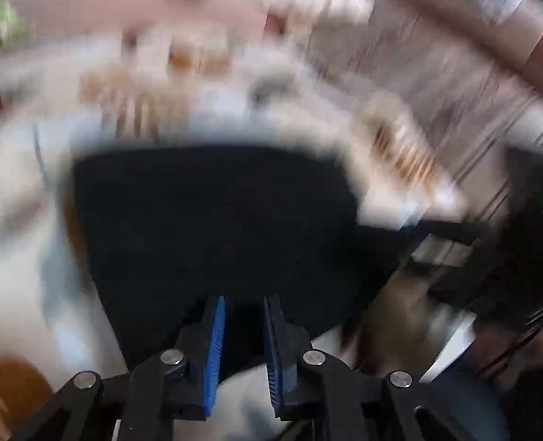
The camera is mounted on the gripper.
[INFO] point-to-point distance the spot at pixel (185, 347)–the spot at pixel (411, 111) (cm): 59
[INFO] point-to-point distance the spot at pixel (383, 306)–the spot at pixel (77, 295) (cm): 22
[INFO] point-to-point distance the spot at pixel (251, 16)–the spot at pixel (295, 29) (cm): 13
